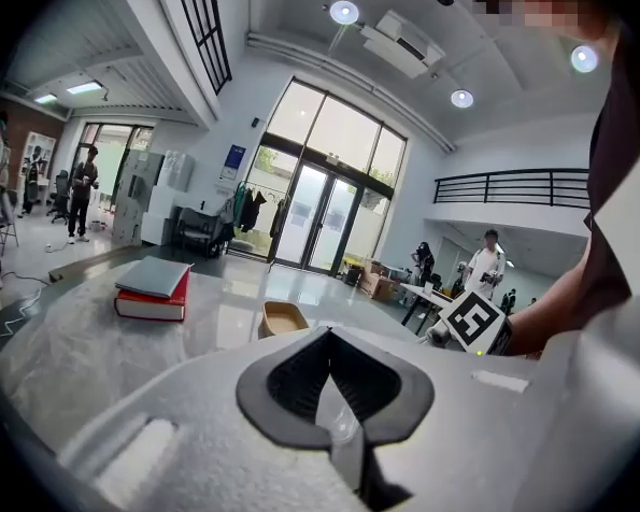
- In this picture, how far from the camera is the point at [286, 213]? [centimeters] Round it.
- Its depth is about 341 cm.
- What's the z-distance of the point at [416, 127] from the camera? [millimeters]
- About 3226 mm from the camera.
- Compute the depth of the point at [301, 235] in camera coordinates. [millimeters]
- Looks like 3604 mm.
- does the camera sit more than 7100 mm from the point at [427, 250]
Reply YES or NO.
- NO
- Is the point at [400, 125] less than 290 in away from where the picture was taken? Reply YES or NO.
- YES
